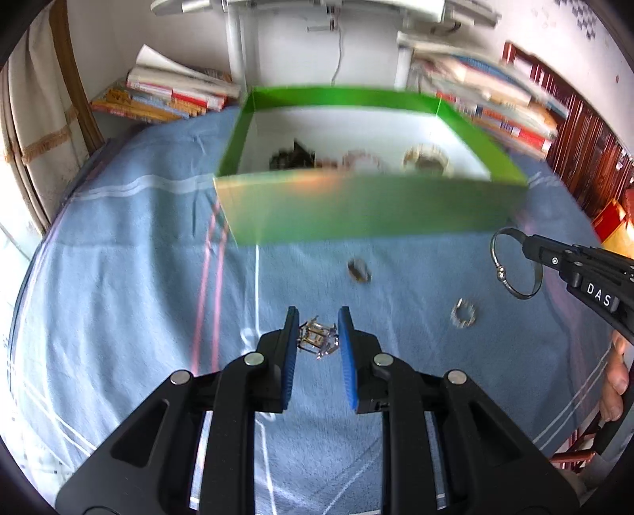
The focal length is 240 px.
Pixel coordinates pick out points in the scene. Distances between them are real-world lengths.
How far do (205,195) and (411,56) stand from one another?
1.579 ft

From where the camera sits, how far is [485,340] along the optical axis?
15.4cm

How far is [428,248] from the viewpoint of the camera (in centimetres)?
20.7

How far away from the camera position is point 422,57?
0.329m

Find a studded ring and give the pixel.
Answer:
(463,317)

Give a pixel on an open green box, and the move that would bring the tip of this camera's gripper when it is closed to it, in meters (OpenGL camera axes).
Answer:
(356,214), offset (0.031, 0.063, -0.052)

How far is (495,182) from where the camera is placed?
15.8 cm

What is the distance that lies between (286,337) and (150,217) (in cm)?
22.3

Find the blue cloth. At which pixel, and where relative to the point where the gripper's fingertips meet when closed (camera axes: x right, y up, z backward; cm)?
(138,277), offset (-16.5, 1.1, -5.2)

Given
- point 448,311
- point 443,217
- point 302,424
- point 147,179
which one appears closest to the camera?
point 302,424

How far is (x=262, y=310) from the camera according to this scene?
6.80 inches

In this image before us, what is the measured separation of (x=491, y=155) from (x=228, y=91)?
43.3 centimetres

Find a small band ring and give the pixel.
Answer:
[358, 271]

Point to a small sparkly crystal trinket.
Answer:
(317, 341)

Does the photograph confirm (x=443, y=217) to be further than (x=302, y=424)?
Yes

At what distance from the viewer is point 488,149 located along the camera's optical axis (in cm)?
21.2

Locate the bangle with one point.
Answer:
(492, 249)

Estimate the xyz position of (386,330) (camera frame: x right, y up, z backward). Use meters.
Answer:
(0.051, -0.057, -0.165)

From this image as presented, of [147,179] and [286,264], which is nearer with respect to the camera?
[286,264]

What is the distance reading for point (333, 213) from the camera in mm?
179

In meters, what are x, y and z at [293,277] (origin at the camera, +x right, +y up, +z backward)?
(-0.018, -0.020, -0.190)

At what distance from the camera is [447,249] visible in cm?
20.7
